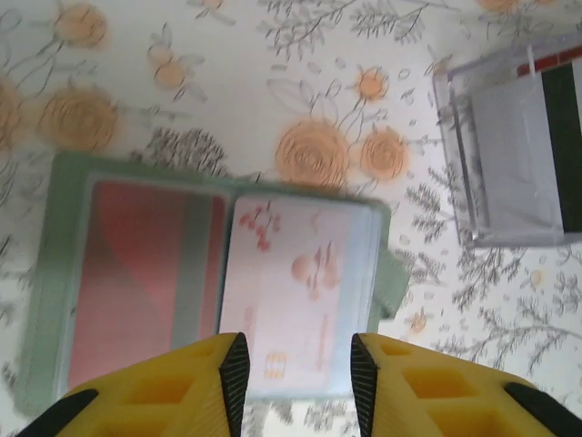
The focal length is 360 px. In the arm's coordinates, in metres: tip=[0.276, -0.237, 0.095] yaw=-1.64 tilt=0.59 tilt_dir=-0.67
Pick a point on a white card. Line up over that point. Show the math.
White card: at (300, 273)
Where the gripper would land: (243, 297)
Offset right in the image: about 0.028 m
Offset up in the image: about 0.009 m
Image right, in the arm's axes = (cos(yaw), sin(yaw)) = (cos(-1.64), sin(-1.64)) = (-0.069, -0.998)
Image up, in the arm's axes = (-sin(yaw), cos(yaw)) = (0.998, -0.069)
Move = offset right * image right + offset up * image up = 0.028 * (-0.069, -0.998) + 0.009 * (0.998, -0.069) = (0.007, -0.029) m
Target = tip + move = (0.276, -0.237) + (0.007, -0.029) = (0.283, -0.266) m
Length of the move = sqrt(0.007^2 + (-0.029)^2) = 0.030 m
Lined up before the move (within 0.02 m)? 0.030 >= 0.02, so no
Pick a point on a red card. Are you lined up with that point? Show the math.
Red card: at (136, 273)
Where the gripper would land: (243, 297)
Offset right in the image: about -0.045 m
Offset up in the image: about 0.013 m
Image right, in the arm's axes = (cos(yaw), sin(yaw)) = (cos(-1.64), sin(-1.64)) = (-0.069, -0.998)
Image up, in the arm's axes = (-sin(yaw), cos(yaw)) = (0.998, -0.069)
Move = offset right * image right + offset up * image up = -0.045 * (-0.069, -0.998) + 0.013 * (0.998, -0.069) = (0.016, 0.044) m
Target = tip + move = (0.276, -0.237) + (0.016, 0.044) = (0.292, -0.193) m
Length of the move = sqrt(0.016^2 + 0.044^2) = 0.047 m
Lined up (within 0.02 m)? 0.047 >= 0.02, so no
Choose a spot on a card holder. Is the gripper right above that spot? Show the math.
Card holder: at (65, 237)
Where the gripper would land: (243, 297)
Offset right in the image: about -0.072 m
Offset up in the image: about 0.029 m
Image right, in the arm's axes = (cos(yaw), sin(yaw)) = (cos(-1.64), sin(-1.64)) = (-0.069, -0.998)
Image up, in the arm's axes = (-sin(yaw), cos(yaw)) = (0.998, -0.069)
Move = offset right * image right + offset up * image up = -0.072 * (-0.069, -0.998) + 0.029 * (0.998, -0.069) = (0.034, 0.070) m
Target = tip + move = (0.276, -0.237) + (0.034, 0.070) = (0.310, -0.167) m
Length of the move = sqrt(0.034^2 + 0.070^2) = 0.078 m
Lined up (within 0.02 m)? 0.078 >= 0.02, so no
